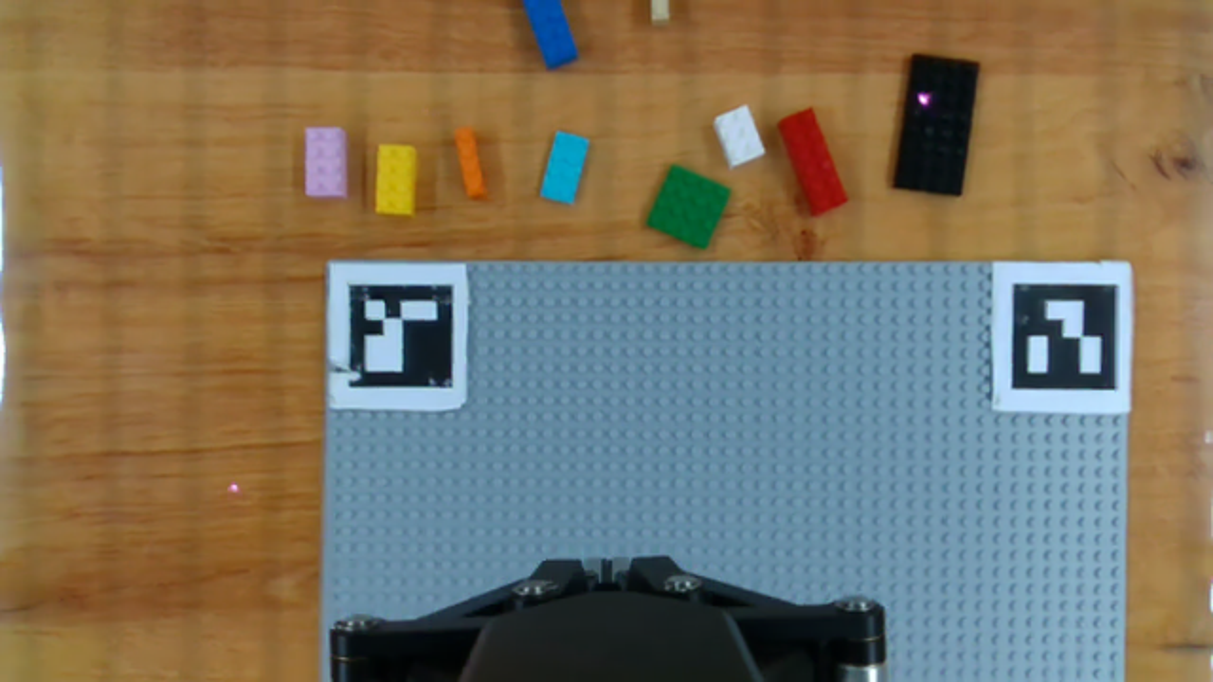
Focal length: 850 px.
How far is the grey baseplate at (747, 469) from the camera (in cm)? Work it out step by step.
Real size ≈ 38.1 cm
Opposite edges: (327, 463), (1125, 475)
Size in pixels = √((1125 − 327)² + (475 − 463)²) = 798 px
Depth = focal length × real size / size in pixels = 850 × 38.1 / 798 = 40.6 cm
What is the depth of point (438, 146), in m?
0.416
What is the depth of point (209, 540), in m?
0.418
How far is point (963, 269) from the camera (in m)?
0.407
